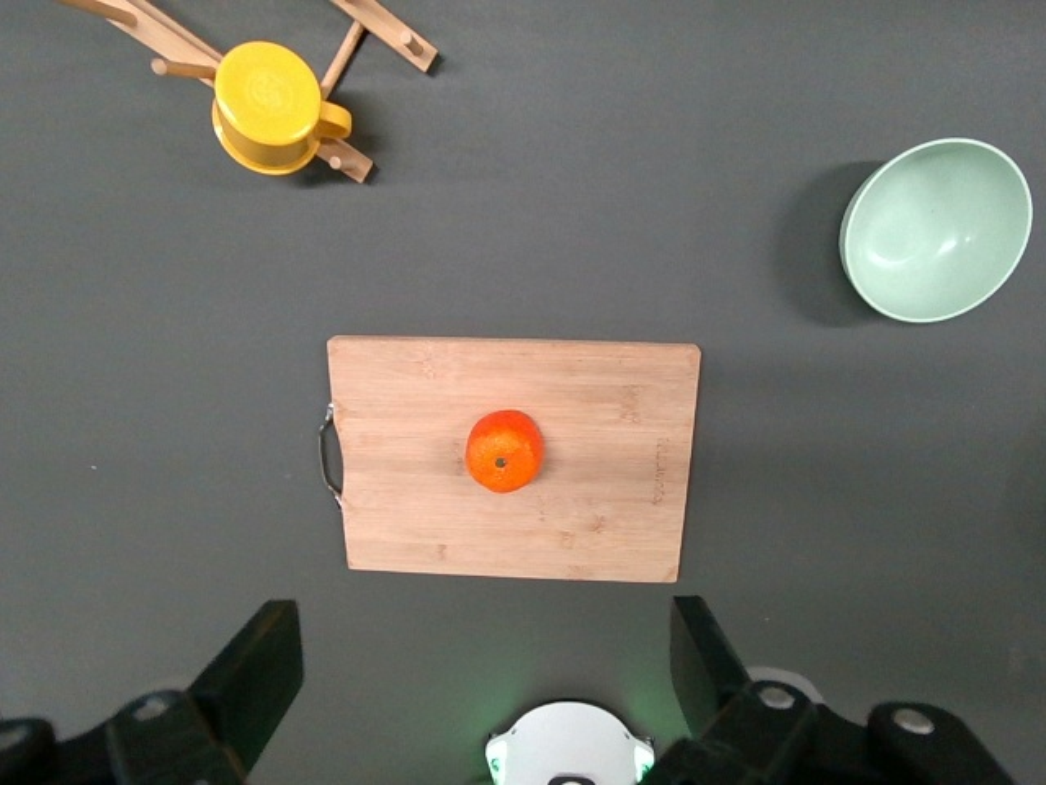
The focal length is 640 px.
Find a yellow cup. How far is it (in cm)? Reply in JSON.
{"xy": [275, 107], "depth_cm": 42.2}
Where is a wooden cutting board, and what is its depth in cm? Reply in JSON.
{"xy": [605, 466], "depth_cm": 59.0}
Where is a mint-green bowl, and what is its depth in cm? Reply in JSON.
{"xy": [937, 229], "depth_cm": 51.4}
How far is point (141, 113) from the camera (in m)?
0.527
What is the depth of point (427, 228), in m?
0.544
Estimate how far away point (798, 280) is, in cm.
54.2
